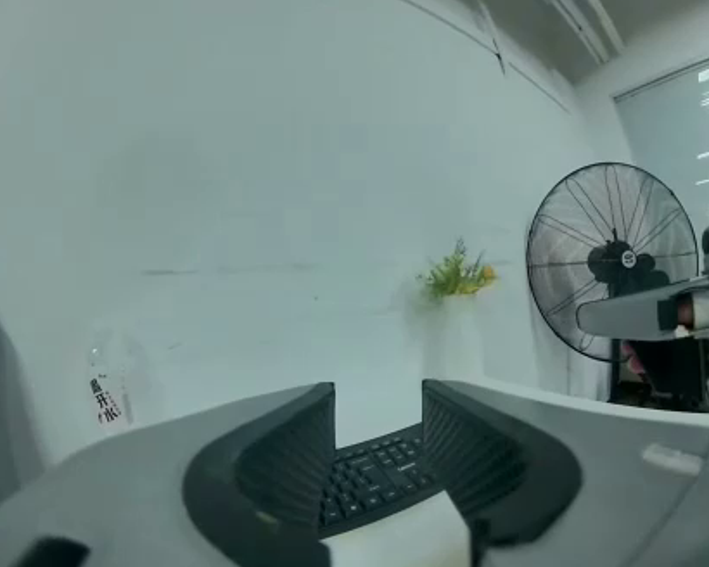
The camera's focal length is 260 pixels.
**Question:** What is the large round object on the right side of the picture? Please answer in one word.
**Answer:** Fan

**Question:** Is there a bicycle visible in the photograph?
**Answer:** No, there is not.

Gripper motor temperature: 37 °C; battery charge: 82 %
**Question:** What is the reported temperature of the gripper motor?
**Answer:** 37 °C

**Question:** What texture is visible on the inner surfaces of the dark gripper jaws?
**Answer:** Parallel ridges

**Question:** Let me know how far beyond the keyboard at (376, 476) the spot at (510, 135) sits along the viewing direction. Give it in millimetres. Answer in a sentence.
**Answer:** The spot at (510, 135) is 564 millimeters farther back.

